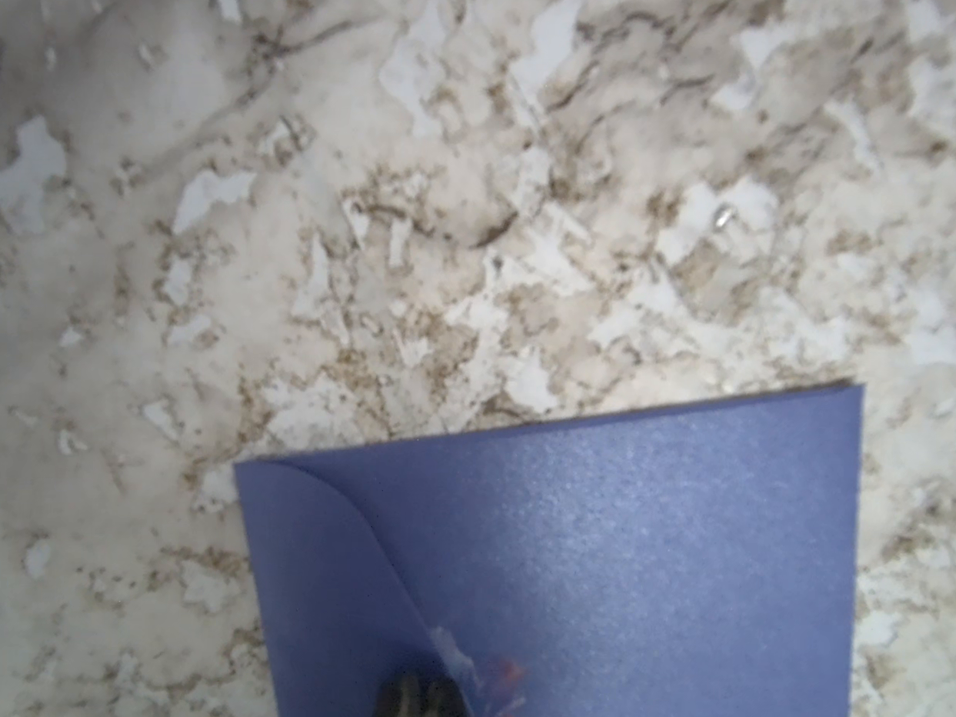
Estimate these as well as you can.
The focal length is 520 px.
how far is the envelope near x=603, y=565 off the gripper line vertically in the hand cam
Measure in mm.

22 millimetres up

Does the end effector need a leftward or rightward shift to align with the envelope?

Right

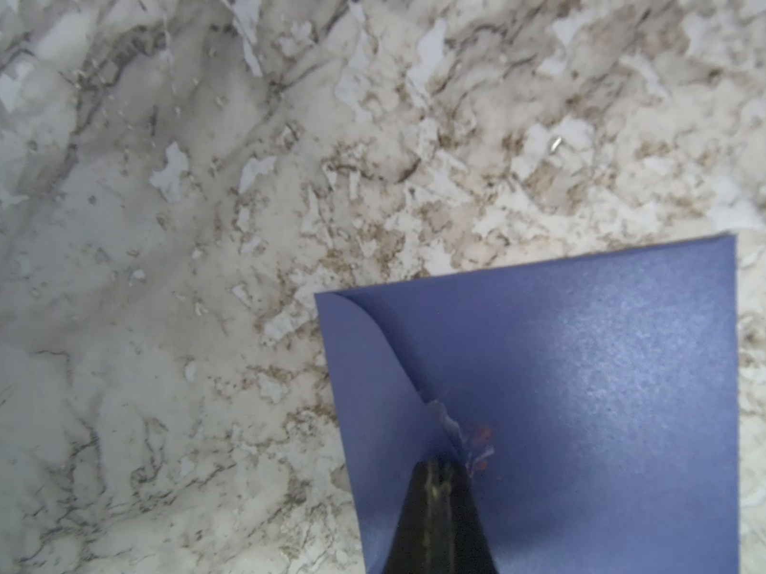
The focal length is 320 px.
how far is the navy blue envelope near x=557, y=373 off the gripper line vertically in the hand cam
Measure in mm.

32 millimetres up

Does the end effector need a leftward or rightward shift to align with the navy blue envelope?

Right

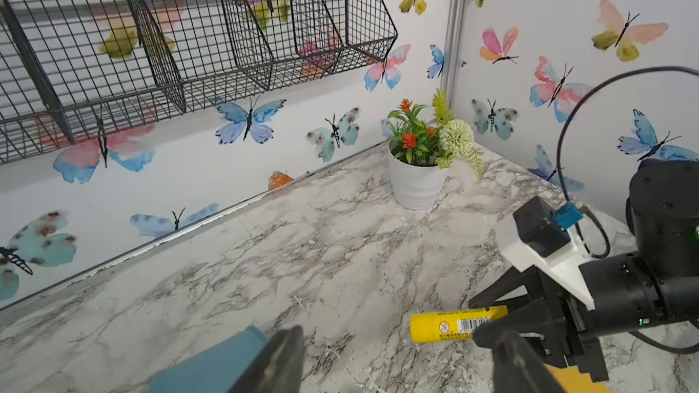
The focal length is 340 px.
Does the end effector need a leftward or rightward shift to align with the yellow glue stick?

Right

